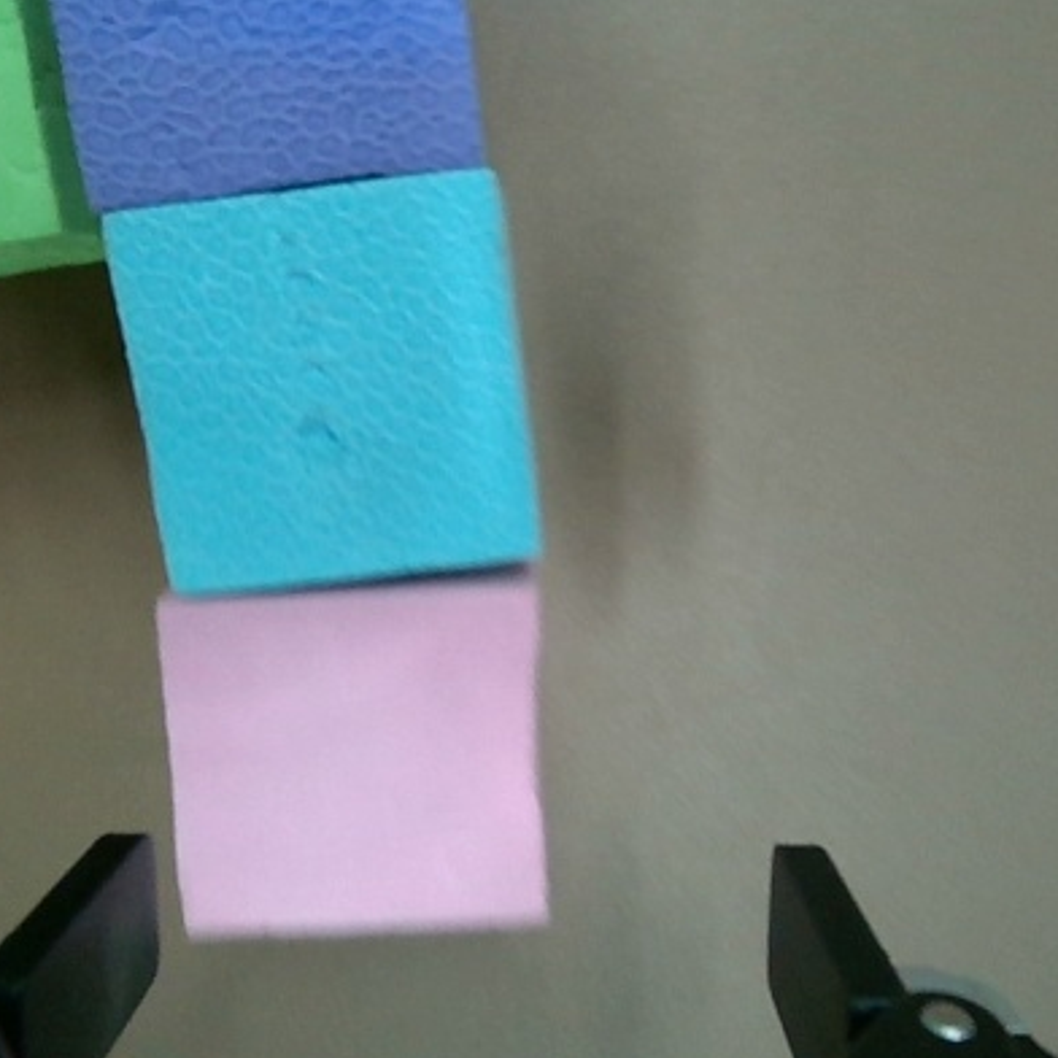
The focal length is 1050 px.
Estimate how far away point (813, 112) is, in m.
0.205
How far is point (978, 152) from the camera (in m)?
0.207
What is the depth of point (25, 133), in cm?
15.0
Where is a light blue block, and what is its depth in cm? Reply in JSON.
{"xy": [330, 376], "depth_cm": 15.6}
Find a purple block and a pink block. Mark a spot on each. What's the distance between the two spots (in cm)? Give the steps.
Purple block: pixel (249, 12), depth ≈ 14.7 cm
Pink block: pixel (352, 759), depth ≈ 16.1 cm
Offset across the image ≈ 11.0 cm
Depth offset = 16.1 − 14.7 = 1.4 cm
Straight-line distance = √(offset across the image² + depth offset²) = √(11.0² + 1.4²) = 11.1 cm
